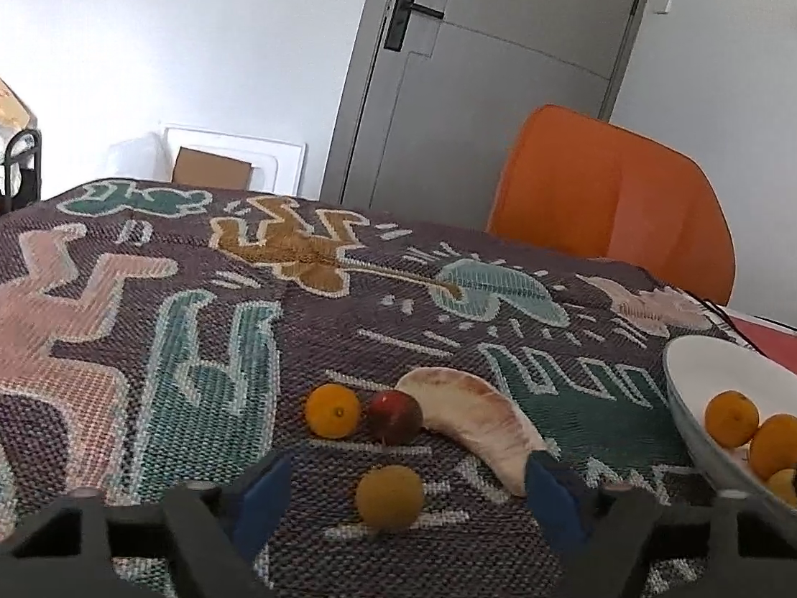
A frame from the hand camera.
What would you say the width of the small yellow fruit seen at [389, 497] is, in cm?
About 2.6 cm.
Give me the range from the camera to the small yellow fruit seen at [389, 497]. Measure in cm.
About 19.1 cm.
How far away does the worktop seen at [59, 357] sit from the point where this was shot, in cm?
About 21.9 cm.
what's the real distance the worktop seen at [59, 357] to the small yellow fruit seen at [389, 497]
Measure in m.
About 0.172 m.
